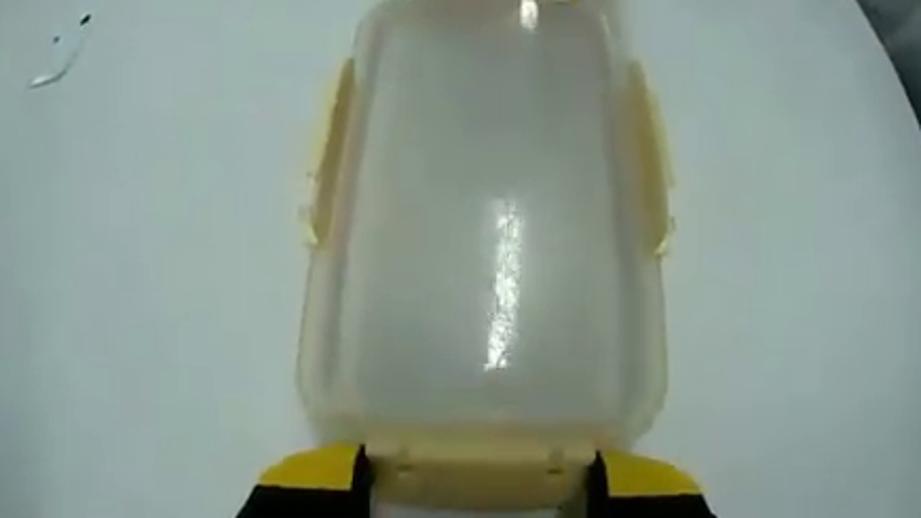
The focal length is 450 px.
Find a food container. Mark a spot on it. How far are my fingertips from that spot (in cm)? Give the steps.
Where the fingertips would meet: at (471, 417), depth ≈ 12.4 cm
Food container: at (491, 223), depth ≈ 13.9 cm
Ahead = object depth - fingertip depth = 13.9 - 12.4 = 1.5 cm
Right of the fingertips ≈ 0.6 cm
Down from the fingertips ≈ -5.7 cm
Straight-line distance = sqrt(ahead^2 + right^2 + down^2) = sqrt(1.5^2 + 0.6^2 + (-5.7)^2) = 5.9 cm
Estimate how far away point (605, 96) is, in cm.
16.0
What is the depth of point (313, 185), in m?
0.14
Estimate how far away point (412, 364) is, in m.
0.12
